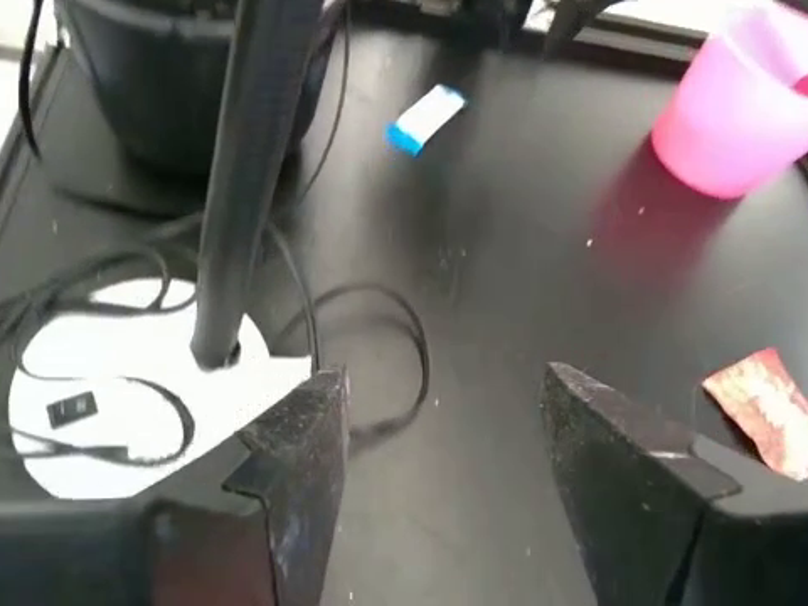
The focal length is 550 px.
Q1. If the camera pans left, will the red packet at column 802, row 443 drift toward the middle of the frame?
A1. no

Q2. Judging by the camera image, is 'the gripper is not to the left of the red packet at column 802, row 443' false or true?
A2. false

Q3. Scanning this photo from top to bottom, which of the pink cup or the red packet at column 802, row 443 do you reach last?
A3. the red packet

